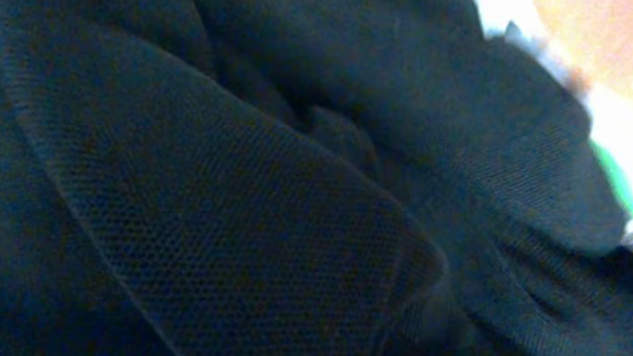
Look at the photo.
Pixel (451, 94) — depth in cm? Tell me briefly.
Roughly 17cm from the viewpoint.
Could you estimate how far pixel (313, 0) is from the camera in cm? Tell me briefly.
About 17cm.
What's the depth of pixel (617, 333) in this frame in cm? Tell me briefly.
Depth: 16cm.
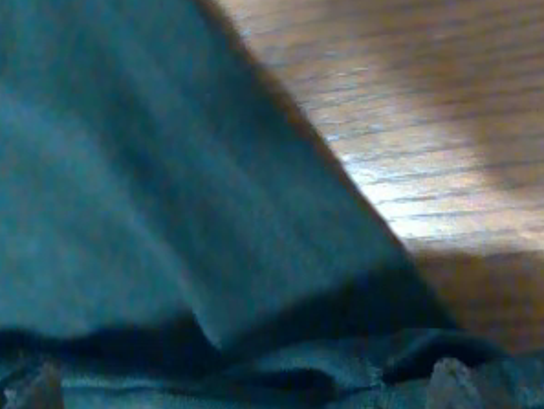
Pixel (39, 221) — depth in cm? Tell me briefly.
Roughly 16cm from the viewpoint.
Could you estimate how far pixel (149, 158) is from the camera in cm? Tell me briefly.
About 15cm.
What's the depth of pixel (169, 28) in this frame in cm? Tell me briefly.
Depth: 14cm.
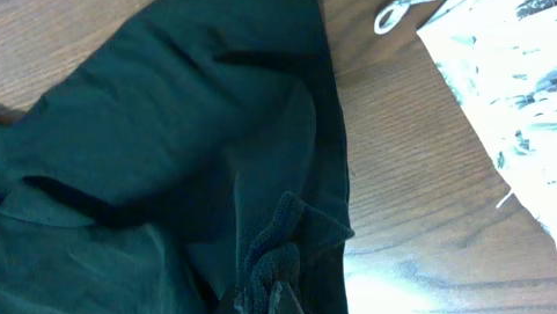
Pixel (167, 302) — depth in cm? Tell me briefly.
Roughly 36cm from the viewpoint.
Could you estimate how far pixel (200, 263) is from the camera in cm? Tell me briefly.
About 36cm.
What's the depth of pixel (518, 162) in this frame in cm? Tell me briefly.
Depth: 30cm.
